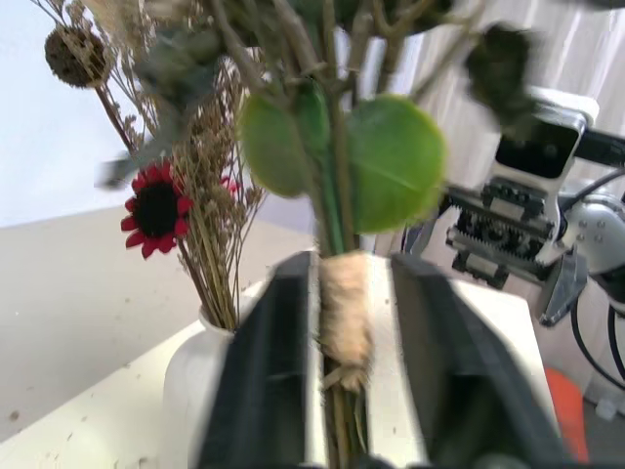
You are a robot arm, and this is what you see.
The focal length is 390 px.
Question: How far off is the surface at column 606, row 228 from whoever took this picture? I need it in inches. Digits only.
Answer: 11.1

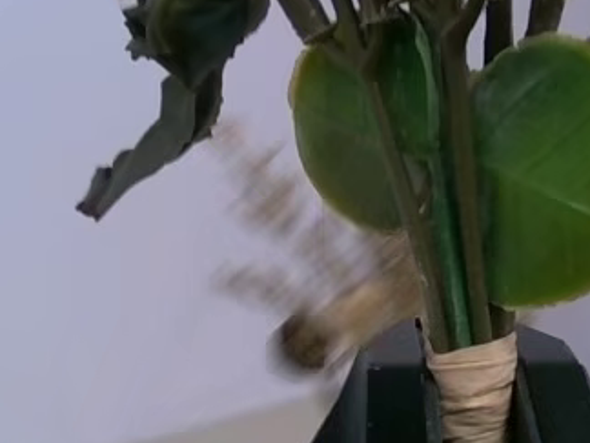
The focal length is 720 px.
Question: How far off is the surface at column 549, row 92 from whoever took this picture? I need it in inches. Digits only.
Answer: 2.7

